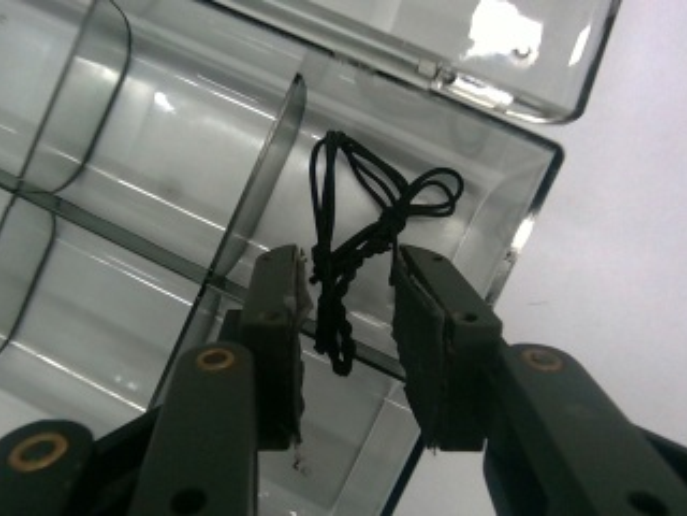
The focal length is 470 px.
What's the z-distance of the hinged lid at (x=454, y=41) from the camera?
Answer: 14.0 centimetres
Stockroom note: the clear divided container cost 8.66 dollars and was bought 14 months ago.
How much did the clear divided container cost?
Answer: The clear divided container cost 8.66 dollars.
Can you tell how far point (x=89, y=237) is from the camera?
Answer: 14.2 centimetres
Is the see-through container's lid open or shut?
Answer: It's open.
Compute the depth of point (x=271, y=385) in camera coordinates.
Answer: 7.5 centimetres
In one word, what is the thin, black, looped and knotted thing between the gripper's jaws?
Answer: Cord
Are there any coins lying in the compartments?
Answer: No, none.
